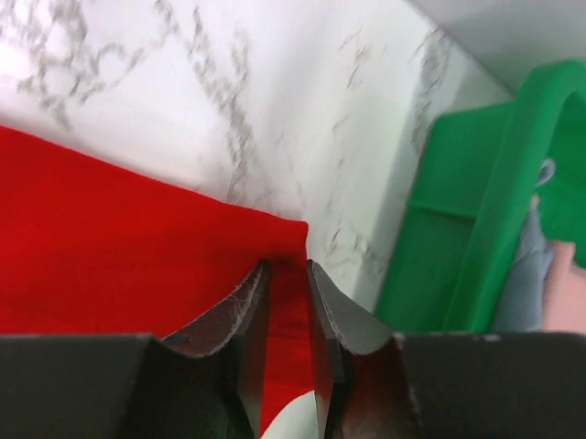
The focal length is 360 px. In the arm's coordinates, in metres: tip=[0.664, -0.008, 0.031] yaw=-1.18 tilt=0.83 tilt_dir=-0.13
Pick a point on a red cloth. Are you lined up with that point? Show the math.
Red cloth: at (111, 249)
Spot straight below the gripper: (284, 268)
Offset right in the picture ~ -0.064 m
Offset up in the picture ~ 0.016 m
Picture right, in the arm's axes = (cos(yaw), sin(yaw)) = (cos(-1.18), sin(-1.18)) = (0.381, -0.925)
Picture up, in the arm's axes = (-sin(yaw), cos(yaw)) = (0.925, 0.381)
Move = offset right * picture right + offset up * picture up = -0.064 * (0.381, -0.925) + 0.016 * (0.925, 0.381) = (-0.010, 0.065) m
Goal = tip + move = (0.664, -0.008) + (-0.010, 0.065) = (0.654, 0.057) m
Distance to move = sqrt((-0.010)**2 + 0.065**2) = 0.066 m
Lined up (within 0.02 m)? 0.066 >= 0.02, so no
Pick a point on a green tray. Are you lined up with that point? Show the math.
Green tray: at (485, 155)
Spot straight below the gripper: (284, 268)
Offset right in the picture ~ 0.071 m
Offset up in the picture ~ 0.047 m
Picture right, in the arm's axes = (cos(yaw), sin(yaw)) = (cos(-1.18), sin(-1.18)) = (0.381, -0.925)
Picture up, in the arm's axes = (-sin(yaw), cos(yaw)) = (0.925, 0.381)
Move = offset right * picture right + offset up * picture up = 0.071 * (0.381, -0.925) + 0.047 * (0.925, 0.381) = (0.071, -0.048) m
Goal = tip + move = (0.664, -0.008) + (0.071, -0.048) = (0.735, -0.056) m
Distance to move = sqrt(0.071**2 + (-0.048)**2) = 0.086 m
Lined up (within 0.02 m)? 0.086 >= 0.02, so no
